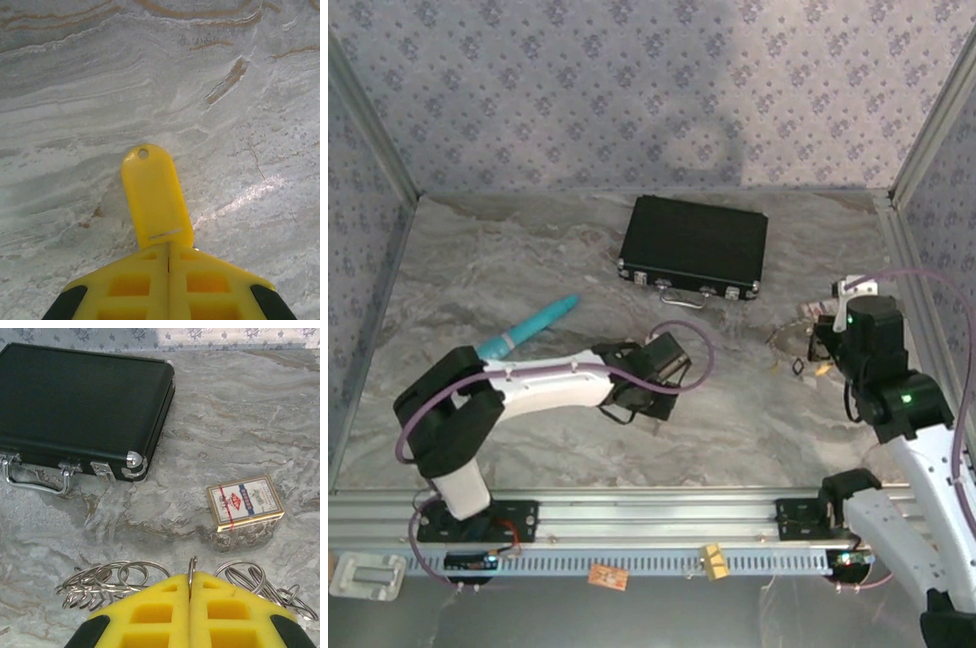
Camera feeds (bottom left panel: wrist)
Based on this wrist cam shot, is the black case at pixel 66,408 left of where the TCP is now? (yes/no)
Yes
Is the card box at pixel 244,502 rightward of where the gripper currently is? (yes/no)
Yes
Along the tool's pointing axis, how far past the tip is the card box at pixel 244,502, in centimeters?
23 centimeters.
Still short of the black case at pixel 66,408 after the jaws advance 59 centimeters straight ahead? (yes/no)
No
